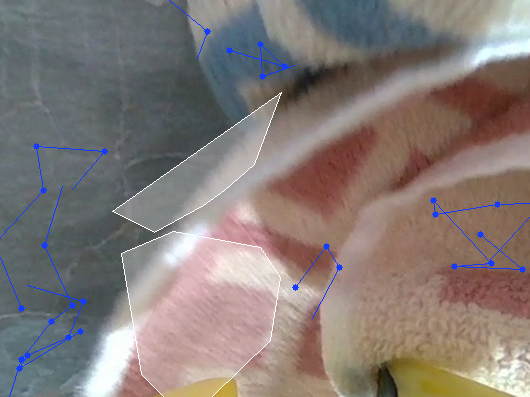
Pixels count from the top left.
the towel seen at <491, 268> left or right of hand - right
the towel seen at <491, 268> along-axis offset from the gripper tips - 0.7 inches
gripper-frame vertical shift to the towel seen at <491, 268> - up by 0.5 inches
